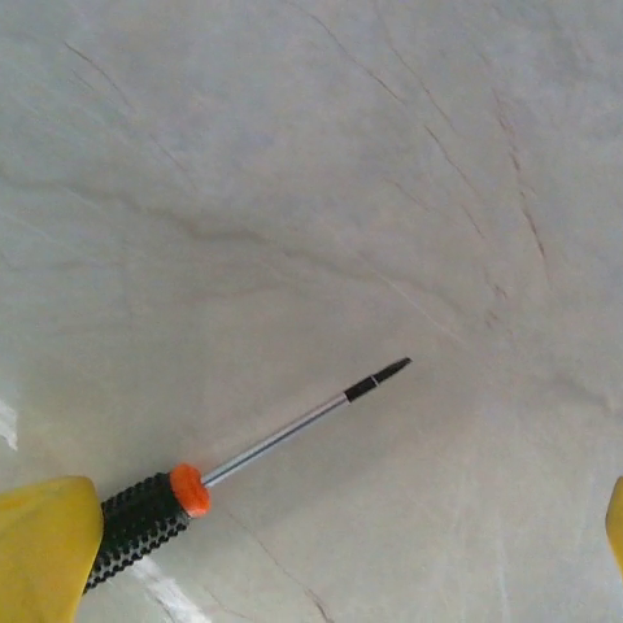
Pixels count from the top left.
the screwdriver left or right of hand - Left.
